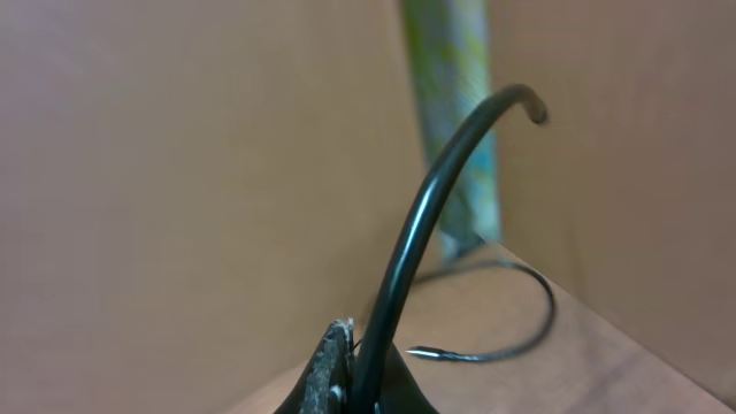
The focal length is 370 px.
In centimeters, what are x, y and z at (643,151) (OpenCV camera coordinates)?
(16.7, -3.2, 22.1)

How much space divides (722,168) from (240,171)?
27.8 centimetres

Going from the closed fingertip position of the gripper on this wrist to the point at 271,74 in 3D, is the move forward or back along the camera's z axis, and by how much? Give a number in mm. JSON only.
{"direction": "forward", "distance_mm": 147}

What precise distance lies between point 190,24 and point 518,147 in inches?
10.29

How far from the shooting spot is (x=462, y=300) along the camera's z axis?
0.380 meters

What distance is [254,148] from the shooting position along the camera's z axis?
25.7 centimetres

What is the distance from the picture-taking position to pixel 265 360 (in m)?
0.342

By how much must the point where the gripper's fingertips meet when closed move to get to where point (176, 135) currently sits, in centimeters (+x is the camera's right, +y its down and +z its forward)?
(-11.6, -7.8, 13.6)

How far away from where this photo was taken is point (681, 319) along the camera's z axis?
25.4 cm

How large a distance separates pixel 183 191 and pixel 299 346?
19.0 centimetres

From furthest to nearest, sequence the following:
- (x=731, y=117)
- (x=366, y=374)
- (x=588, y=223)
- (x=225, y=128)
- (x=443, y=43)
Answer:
(x=443, y=43) → (x=588, y=223) → (x=225, y=128) → (x=731, y=117) → (x=366, y=374)

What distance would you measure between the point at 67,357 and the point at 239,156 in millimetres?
184

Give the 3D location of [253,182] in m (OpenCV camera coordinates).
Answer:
(-0.079, -0.016, 0.266)

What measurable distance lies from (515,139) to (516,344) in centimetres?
18.0

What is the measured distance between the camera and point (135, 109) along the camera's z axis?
214mm

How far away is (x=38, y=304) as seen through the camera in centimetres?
23.4

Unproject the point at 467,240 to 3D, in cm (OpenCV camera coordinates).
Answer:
(11.8, 4.1, 42.9)

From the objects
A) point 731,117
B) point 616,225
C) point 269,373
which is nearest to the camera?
point 731,117

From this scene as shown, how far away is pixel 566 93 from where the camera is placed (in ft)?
0.820

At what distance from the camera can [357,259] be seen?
13.50 inches

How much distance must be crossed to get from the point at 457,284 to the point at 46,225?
34.6cm

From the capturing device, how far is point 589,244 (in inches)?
11.76

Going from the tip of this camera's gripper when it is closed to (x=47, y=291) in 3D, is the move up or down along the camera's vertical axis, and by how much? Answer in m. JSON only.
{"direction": "down", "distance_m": 0.020}

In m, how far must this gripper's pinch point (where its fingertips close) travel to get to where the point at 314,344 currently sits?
0.290

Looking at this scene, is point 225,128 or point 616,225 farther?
point 616,225

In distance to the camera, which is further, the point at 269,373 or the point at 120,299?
the point at 269,373
